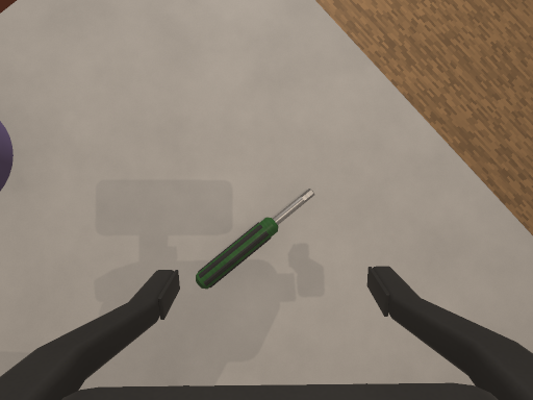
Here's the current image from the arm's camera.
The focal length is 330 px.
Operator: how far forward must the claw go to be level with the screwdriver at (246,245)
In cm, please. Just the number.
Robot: 10.5
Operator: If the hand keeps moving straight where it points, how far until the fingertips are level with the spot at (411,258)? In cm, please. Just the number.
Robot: 12.0
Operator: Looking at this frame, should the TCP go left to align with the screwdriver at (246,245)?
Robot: Yes
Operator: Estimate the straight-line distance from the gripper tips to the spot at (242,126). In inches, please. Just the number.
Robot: 6.3
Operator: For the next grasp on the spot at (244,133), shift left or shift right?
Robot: left
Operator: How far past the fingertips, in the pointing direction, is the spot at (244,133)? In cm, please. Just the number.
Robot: 14.7
